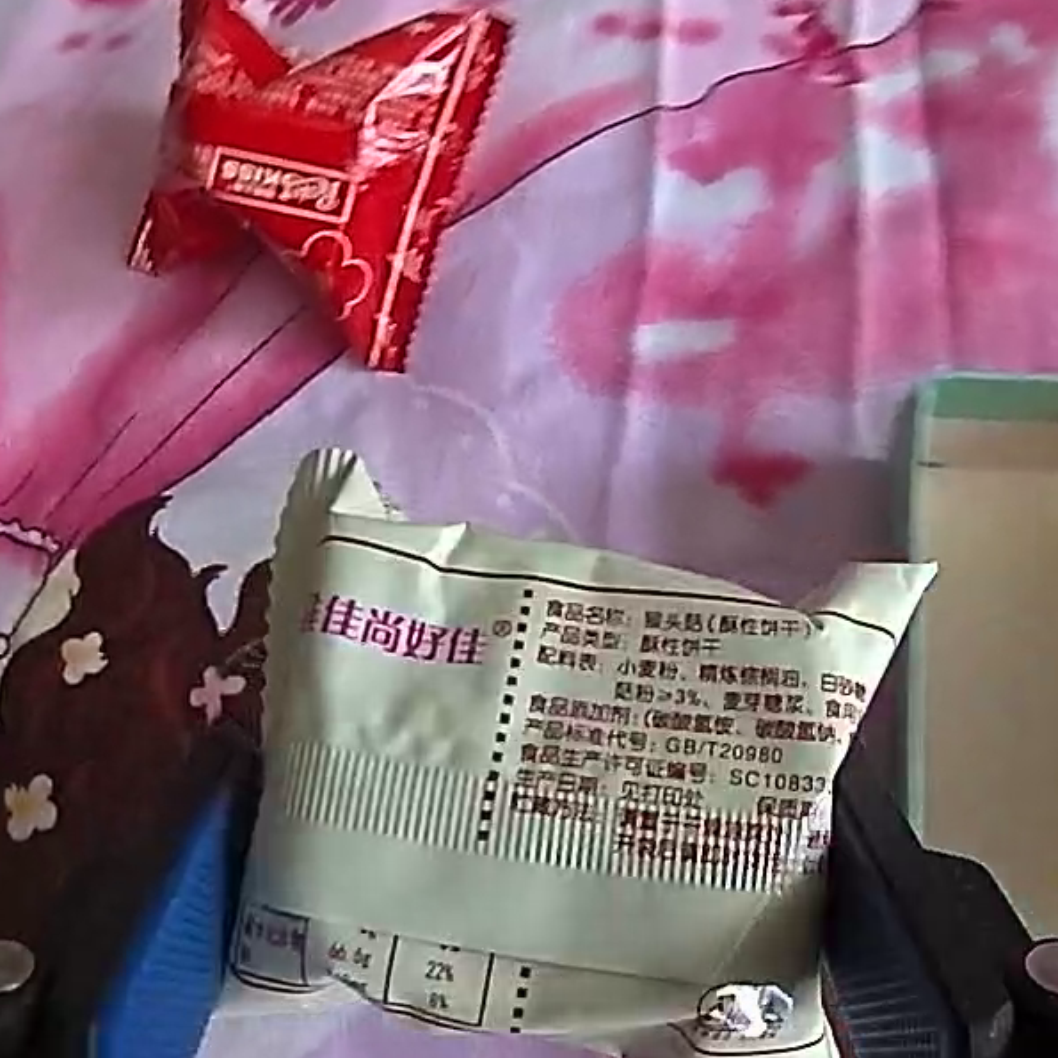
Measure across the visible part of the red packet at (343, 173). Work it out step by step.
True size: about 5.9 cm
Opposite edges: (168, 140), (460, 195)
Size in pixels = sqrt((460 - 168)^2 + (195 - 140)^2) = 297 px
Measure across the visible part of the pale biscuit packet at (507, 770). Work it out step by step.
True size: about 5.5 cm
Opposite edges: (264, 722), (831, 834)
Size in pixels = sqrt((831 - 264)^2 + (834 - 722)^2) = 578 px
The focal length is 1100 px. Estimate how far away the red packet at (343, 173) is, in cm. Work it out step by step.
Distance = focal length * true size / size in pixels = 1100 * 5.9 / 297 = 21.9 cm
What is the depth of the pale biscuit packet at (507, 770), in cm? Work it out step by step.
Distance = focal length * true size / size in pixels = 1100 * 5.5 / 578 = 10.5 cm
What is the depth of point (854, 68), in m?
0.24
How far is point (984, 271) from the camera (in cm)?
21.4
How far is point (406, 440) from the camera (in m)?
0.21
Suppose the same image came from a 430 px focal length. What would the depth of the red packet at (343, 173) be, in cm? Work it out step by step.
Distance = focal length * true size / size in pixels = 430 * 5.9 / 297 = 8.5 cm
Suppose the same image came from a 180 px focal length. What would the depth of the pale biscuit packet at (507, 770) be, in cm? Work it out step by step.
Distance = focal length * true size / size in pixels = 180 * 5.5 / 578 = 1.7 cm
